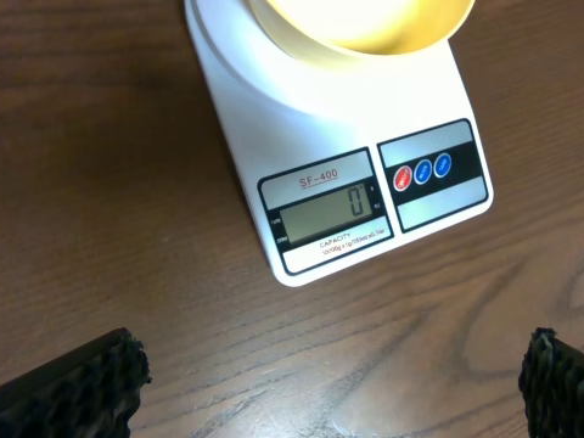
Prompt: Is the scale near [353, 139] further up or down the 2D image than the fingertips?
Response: up

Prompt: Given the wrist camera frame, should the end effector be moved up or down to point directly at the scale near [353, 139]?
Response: up

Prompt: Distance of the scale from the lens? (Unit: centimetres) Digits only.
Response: 22.5

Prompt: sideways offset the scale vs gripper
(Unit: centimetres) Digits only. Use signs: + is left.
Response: -1.0

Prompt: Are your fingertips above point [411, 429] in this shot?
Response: yes

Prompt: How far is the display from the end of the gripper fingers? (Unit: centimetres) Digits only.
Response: 13.4

